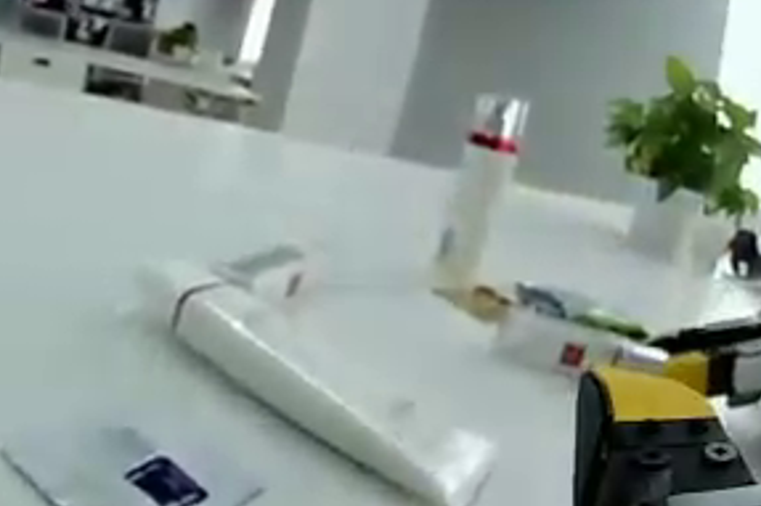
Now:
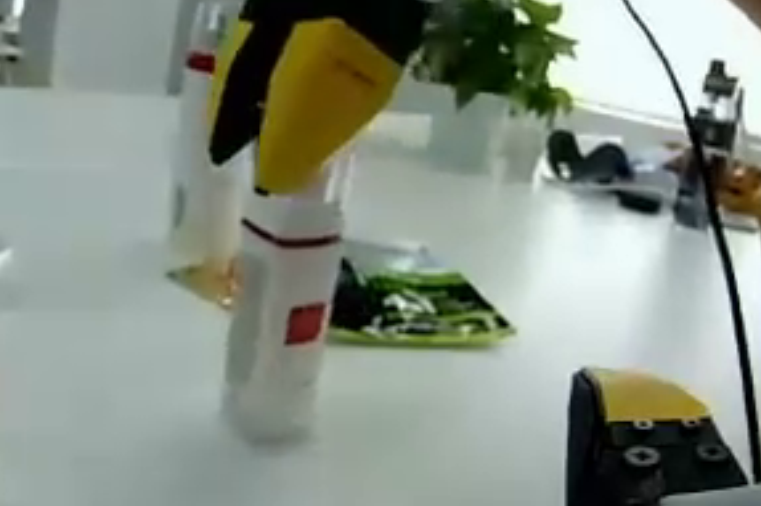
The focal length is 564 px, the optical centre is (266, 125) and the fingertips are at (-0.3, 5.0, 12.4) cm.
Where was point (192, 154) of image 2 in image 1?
[468, 208]
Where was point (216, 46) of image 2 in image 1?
[498, 130]
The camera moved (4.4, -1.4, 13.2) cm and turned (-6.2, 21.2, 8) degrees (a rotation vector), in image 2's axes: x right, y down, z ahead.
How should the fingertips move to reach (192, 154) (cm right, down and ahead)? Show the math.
Same point in image 1: (468, 208)
Lens distortion: too large to triangulate
Depth by eye ≈ 35.7 cm
Right of the camera = (x - centre x) * depth / focal length = (192 - 266) * 35.7 / 564 = -4.7 cm
Down from the camera = (y - centre y) * depth / focal length = (154 - 125) * 35.7 / 564 = 1.8 cm
From the fingertips = (right, down, depth) - fingertips = (-4.7, 1.8, 35.7) - (-0.3, 5.0, 12.4) = (-4.4, -3.2, 23.3) cm
Between the fingers? no
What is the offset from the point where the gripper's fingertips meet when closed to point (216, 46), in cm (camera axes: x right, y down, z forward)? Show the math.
Same point in image 1: (498, 130)
Lens distortion: too large to triangulate
Depth by eye ≈ 36.0 cm
Right of the camera = (x - centre x) * depth / focal length = (216 - 266) * 36.0 / 564 = -3.2 cm
Down from the camera = (y - centre y) * depth / focal length = (46 - 125) * 36.0 / 564 = -5.0 cm
From the fingertips = (right, down, depth) - fingertips = (-3.2, -5.0, 36.0) - (-0.3, 5.0, 12.4) = (-2.9, -10.0, 23.6) cm
Between the fingers? no
